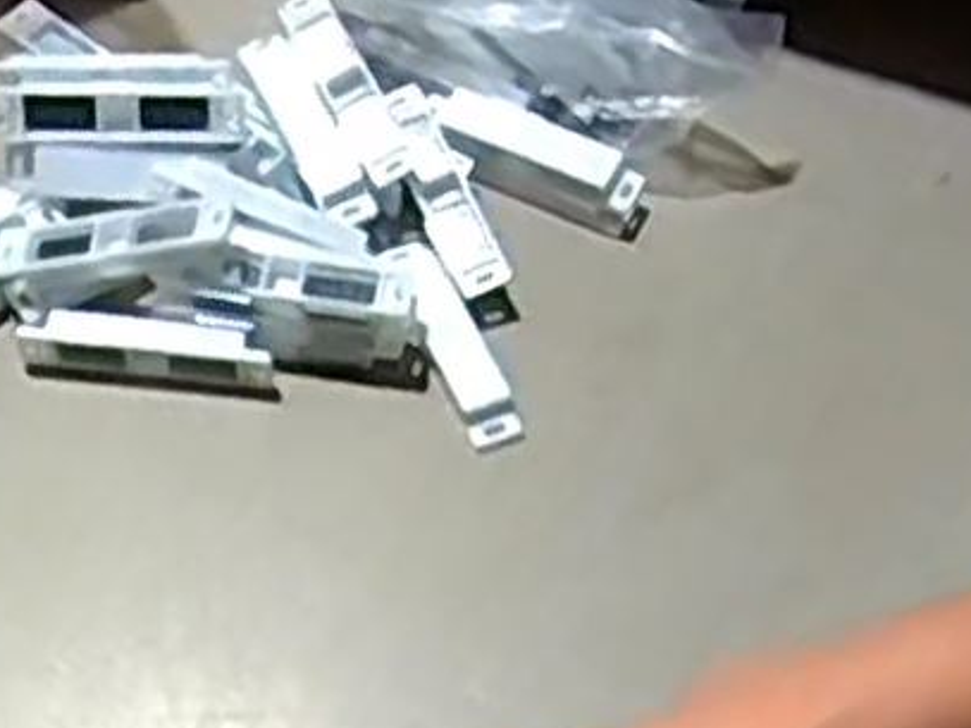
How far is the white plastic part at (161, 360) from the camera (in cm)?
64.0
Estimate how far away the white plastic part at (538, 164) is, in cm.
67.3
